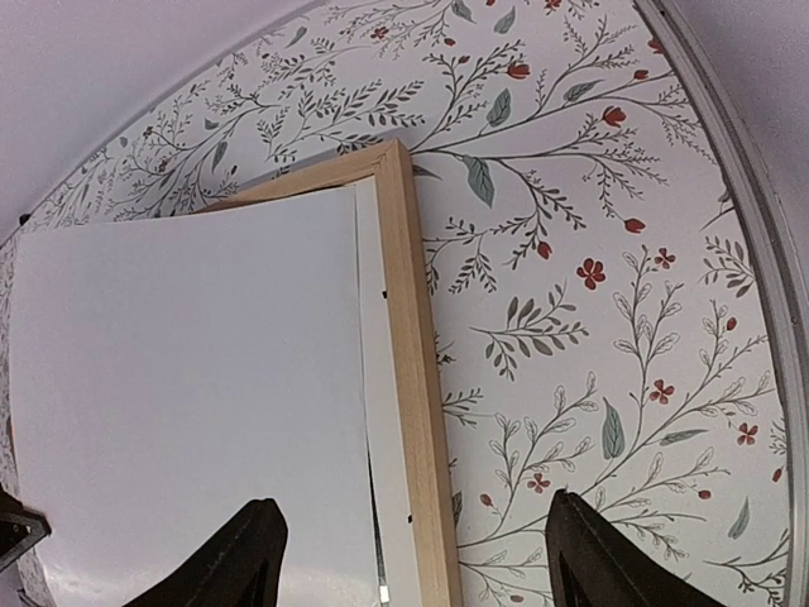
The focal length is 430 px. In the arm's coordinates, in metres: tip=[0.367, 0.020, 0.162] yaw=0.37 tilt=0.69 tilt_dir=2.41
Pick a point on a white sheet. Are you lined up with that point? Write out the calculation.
White sheet: at (186, 378)
Where the gripper would land if it went straight down: (506, 432)
Offset right in the image ≈ -0.212 m
Offset up in the image ≈ 0.031 m
Image right, in the arm's axes = (cos(yaw), sin(yaw)) = (cos(0.37), sin(0.37)) = (0.932, 0.362)
Image up, in the arm's axes = (-sin(yaw), cos(yaw)) = (-0.362, 0.932)
Move = offset right × image right + offset up × image up = -0.212 × (0.932, 0.362) + 0.031 × (-0.362, 0.932) = (-0.209, -0.048) m
New position = tip + move = (0.367, 0.020) + (-0.209, -0.048) = (0.158, -0.028) m
Distance to move = √((-0.209)² + (-0.048)²) = 0.214 m
Lined up (within 0.02 m)? 0.214 ≥ 0.02, so no
